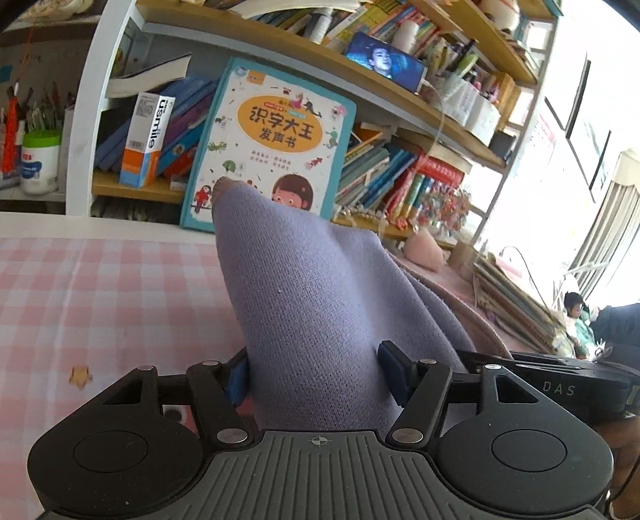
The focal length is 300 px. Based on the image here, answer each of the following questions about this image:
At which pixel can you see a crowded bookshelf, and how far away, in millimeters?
[400, 172], 651 millimeters

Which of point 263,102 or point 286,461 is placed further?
point 263,102

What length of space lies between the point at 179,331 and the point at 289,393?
179mm

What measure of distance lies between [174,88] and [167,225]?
0.231 meters

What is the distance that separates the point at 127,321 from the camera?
0.755 feet

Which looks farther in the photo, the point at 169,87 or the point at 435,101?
the point at 435,101

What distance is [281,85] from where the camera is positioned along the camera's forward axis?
16.39 inches

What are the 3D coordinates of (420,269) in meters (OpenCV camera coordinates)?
(0.221, -0.016, 0.640)

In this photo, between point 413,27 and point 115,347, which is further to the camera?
point 413,27

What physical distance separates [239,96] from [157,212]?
9.16 inches

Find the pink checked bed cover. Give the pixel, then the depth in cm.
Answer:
(100, 288), 24.6 cm

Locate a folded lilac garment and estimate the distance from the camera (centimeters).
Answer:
(316, 304), 13.8 centimeters

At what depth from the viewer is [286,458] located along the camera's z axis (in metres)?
0.053

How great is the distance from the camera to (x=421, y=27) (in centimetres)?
44.1

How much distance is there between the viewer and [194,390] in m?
0.078

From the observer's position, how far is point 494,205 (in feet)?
2.400

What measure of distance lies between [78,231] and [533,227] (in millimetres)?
2074

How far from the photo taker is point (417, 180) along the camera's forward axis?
0.702 metres

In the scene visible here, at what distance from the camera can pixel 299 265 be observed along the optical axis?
5.85 inches

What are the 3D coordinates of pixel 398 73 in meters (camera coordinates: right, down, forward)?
(0.142, -0.374, 0.446)
